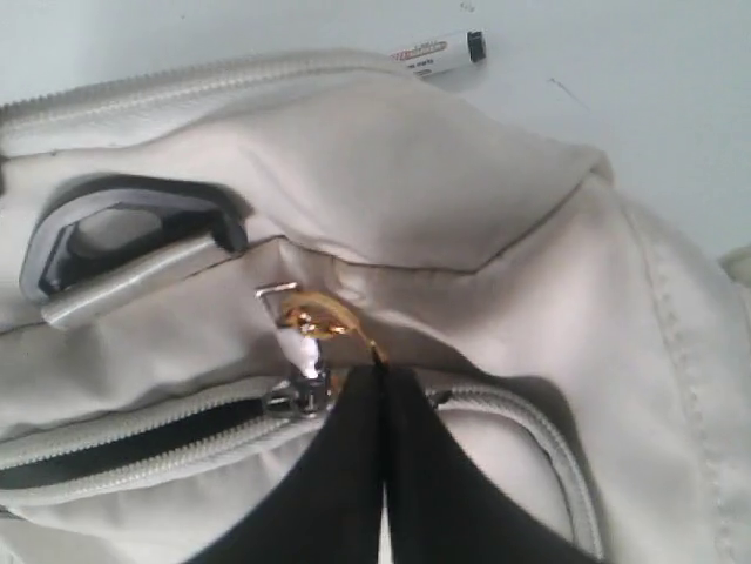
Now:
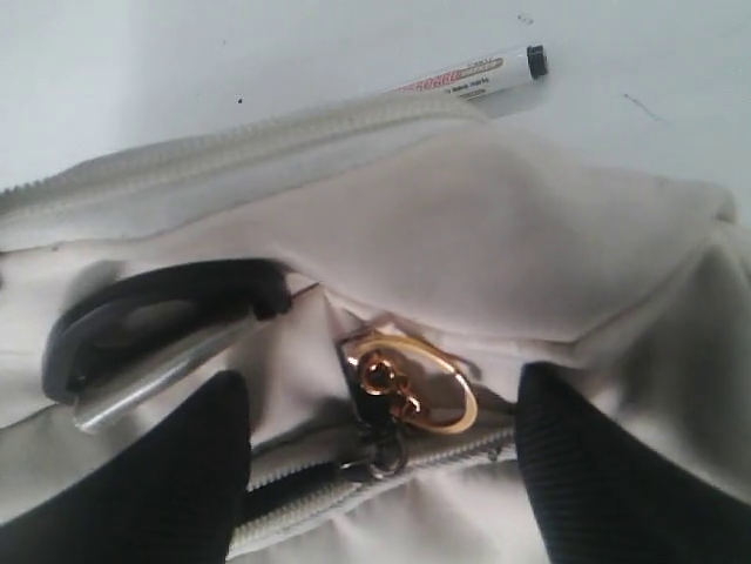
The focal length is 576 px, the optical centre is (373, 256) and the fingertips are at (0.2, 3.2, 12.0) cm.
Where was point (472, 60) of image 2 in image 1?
[419, 42]
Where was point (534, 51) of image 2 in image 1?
[474, 36]
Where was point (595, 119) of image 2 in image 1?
[526, 99]
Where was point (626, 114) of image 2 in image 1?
[552, 97]
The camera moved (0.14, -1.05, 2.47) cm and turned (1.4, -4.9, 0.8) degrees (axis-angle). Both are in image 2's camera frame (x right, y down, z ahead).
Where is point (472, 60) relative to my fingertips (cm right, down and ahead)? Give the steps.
In image 1: (419, 42)
Lens distortion: small
Without the rotation = (419, 42) rotated by (-1.4, 4.9, -0.8) degrees = (465, 55)
Parallax in x = 465 − 472 = -7 px, too small to triangulate
Estimated depth ≈ 26.3 cm
Right of the camera = (x − centre x) × depth / focal length = (472 − 373) × 26.3 / 576 = 4.5 cm
Down from the camera = (y − centre y) × depth / focal length = (60 − 256) × 26.3 / 576 = -8.9 cm
From the fingertips = (right, down, depth) − fingertips = (4.5, -8.9, 26.3) − (0.2, 3.2, 12.0) = (4.3, -12.1, 14.3) cm
Would the fingertips close on that exact spot? no
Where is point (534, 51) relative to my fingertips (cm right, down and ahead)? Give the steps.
In image 1: (474, 36)
Lens distortion: small, but there's too little parallax to triangulate reliably
Estimated depth ≈ 24.5 cm
Right of the camera = (x − centre x) × depth / focal length = (534 − 373) × 24.5 / 576 = 6.8 cm
Down from the camera = (y − centre y) × depth / focal length = (51 − 256) × 24.5 / 576 = -8.7 cm
From the fingertips = (right, down, depth) − fingertips = (6.8, -8.7, 24.5) − (0.2, 3.2, 12.0) = (6.6, -11.9, 12.5) cm
Would the fingertips close on that exact spot? no
